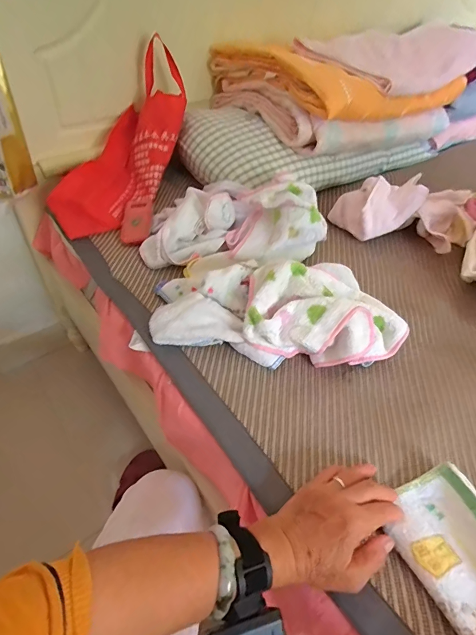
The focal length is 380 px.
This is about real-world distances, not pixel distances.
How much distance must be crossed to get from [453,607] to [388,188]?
0.679m

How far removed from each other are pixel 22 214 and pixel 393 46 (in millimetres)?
997

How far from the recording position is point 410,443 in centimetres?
47.8

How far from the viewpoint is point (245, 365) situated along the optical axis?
55.5 centimetres

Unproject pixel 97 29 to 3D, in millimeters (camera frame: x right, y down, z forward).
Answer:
(-278, -570, 759)

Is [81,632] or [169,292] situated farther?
[169,292]

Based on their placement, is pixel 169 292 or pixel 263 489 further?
pixel 169 292

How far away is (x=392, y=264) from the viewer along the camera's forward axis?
73.2cm

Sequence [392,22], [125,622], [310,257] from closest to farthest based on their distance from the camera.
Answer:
1. [125,622]
2. [310,257]
3. [392,22]

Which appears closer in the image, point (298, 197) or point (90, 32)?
point (298, 197)

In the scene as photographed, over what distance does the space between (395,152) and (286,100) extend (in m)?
0.336

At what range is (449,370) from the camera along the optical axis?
0.560 metres

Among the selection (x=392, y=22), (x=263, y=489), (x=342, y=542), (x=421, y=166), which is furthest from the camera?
(x=392, y=22)

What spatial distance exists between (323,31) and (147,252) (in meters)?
0.898

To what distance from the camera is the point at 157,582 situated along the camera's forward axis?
29.5cm

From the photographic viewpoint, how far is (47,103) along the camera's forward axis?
2.384 feet

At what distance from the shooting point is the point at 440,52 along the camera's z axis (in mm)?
943

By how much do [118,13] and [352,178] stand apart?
61.2cm

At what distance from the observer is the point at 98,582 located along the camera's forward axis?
0.897 ft

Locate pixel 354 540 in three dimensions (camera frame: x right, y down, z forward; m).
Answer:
(0.111, 0.210, 0.363)

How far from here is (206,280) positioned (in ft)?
1.877

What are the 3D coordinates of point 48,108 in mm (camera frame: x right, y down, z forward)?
(-362, -398, 733)

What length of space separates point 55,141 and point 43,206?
133 mm
